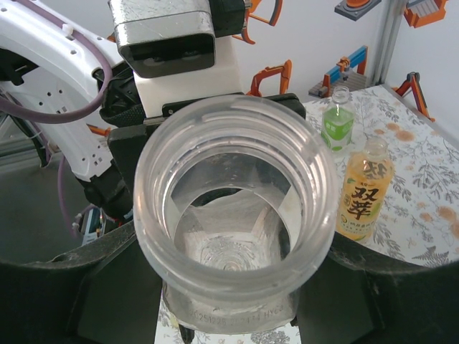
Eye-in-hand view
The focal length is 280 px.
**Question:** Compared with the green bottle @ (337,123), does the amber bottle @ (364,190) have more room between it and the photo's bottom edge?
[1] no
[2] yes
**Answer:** 1

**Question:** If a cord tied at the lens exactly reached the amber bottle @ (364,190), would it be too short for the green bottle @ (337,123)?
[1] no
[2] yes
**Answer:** 2

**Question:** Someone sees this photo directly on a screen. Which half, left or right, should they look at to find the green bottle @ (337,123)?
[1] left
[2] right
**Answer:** 2

